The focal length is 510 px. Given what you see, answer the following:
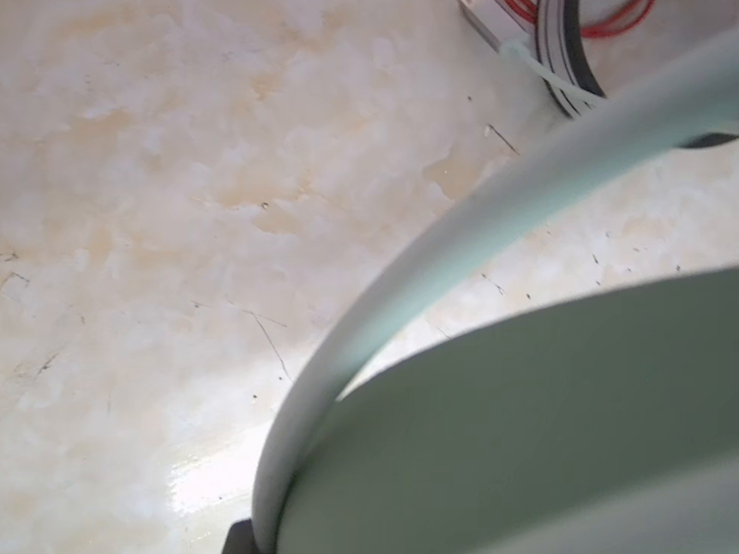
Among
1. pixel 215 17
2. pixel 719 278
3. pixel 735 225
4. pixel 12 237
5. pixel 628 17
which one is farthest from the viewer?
pixel 735 225

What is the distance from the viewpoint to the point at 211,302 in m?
0.276

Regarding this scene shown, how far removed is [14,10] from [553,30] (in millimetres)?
297

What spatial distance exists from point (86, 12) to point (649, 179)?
35.6 centimetres

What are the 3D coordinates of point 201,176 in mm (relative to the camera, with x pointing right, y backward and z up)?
(-95, -271, 54)

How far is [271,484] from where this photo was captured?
84 millimetres

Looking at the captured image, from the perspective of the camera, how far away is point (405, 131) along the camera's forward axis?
309mm

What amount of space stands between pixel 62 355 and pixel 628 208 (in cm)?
35.5

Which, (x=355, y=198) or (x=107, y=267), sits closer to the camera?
(x=107, y=267)

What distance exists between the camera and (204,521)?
28.1cm

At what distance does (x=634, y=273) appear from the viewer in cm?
36.7

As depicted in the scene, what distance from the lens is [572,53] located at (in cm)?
30.0

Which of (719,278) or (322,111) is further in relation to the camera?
(322,111)

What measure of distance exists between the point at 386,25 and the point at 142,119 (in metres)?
0.151

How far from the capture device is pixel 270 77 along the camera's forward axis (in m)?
0.281

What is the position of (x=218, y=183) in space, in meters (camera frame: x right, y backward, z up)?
(-0.086, -0.274, 0.050)

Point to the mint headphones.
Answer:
[634,381]

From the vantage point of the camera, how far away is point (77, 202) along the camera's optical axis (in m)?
0.249
